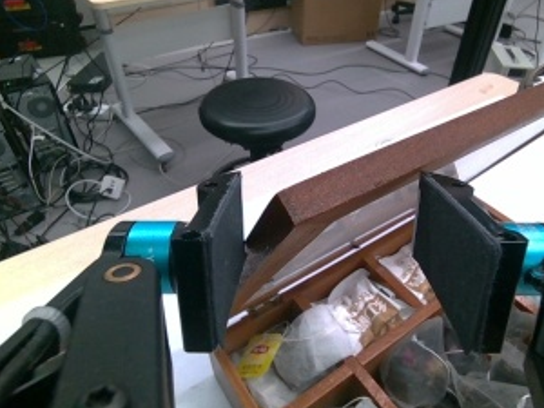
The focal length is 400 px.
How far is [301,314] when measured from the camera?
0.837 ft

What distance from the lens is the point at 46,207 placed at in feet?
4.630

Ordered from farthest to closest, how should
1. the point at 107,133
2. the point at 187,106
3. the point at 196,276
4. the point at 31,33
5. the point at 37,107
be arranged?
1. the point at 31,33
2. the point at 187,106
3. the point at 107,133
4. the point at 37,107
5. the point at 196,276

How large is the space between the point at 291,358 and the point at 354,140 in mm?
353

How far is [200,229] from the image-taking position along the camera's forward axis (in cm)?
8.0

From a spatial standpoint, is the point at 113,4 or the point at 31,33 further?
the point at 31,33

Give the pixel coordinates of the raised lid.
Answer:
(419,158)

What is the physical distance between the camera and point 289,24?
273.4 cm

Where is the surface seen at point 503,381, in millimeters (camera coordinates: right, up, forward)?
(136, -105, 224)

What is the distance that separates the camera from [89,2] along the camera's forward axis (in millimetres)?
1076

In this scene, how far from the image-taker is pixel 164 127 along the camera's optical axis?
5.969 ft

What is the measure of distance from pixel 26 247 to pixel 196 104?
40.26 inches

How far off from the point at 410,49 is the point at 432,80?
0.751ft

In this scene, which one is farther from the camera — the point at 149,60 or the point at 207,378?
the point at 149,60

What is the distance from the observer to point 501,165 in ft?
1.519

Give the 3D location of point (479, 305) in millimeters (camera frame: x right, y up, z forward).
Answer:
(41, -20, 76)

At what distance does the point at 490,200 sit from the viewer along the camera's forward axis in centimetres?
41.7

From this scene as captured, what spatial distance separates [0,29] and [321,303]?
2659 millimetres
